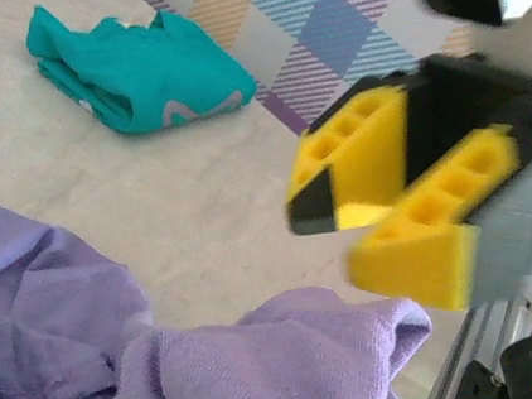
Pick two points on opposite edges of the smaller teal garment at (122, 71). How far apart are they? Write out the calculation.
True span ~ 23.7 cm
Endpoints: (39, 68), (250, 76)
Span in the image = sqrt((250 - 39)**2 + (76 - 68)**2) = 211 px
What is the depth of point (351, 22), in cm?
67.2
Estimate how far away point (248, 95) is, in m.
0.64
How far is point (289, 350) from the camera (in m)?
0.08
